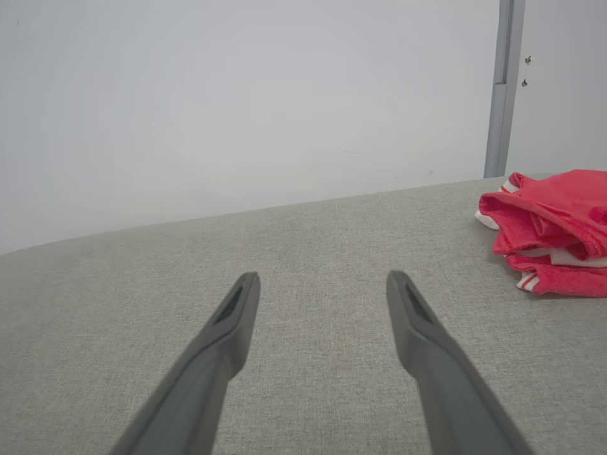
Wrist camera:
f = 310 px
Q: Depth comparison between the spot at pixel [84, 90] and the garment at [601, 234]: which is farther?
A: The spot at pixel [84, 90]
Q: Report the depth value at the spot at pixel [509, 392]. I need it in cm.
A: 18.2 centimeters
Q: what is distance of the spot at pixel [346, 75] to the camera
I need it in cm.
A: 54.0 centimeters
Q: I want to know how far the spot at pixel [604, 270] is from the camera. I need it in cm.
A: 22.6 centimeters
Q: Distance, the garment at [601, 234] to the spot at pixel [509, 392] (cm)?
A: 12.4 centimeters
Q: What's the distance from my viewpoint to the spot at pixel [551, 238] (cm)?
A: 23.2 centimeters
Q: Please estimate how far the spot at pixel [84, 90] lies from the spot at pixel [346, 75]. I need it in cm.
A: 47.1 centimeters
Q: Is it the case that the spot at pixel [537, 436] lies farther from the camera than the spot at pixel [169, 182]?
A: No
